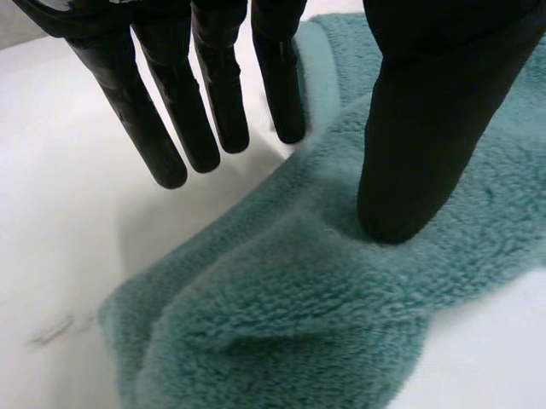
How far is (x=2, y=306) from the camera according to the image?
246 millimetres

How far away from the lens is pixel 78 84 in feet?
1.321

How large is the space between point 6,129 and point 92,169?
0.137 metres

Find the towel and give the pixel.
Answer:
(341, 316)

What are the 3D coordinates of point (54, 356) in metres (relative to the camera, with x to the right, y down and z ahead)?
(-0.148, 0.101, 0.224)

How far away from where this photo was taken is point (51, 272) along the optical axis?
0.261 meters

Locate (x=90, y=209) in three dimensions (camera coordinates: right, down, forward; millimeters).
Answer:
(-162, 2, 295)

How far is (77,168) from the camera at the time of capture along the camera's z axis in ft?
1.070

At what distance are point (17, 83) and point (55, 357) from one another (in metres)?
0.366

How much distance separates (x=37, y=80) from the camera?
416mm

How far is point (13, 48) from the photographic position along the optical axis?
483 mm

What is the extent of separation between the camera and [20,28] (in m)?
0.507

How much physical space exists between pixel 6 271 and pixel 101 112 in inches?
7.55

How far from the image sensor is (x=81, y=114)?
1.221ft
